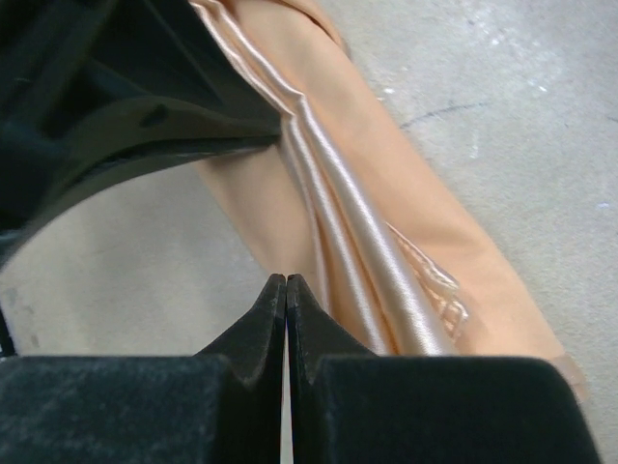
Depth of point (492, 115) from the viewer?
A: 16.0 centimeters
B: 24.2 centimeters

A

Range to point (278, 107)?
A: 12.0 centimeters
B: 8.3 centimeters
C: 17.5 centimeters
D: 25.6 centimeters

C

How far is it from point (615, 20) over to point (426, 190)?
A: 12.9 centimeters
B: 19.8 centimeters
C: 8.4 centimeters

C

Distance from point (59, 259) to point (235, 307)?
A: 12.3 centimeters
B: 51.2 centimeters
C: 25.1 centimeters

A

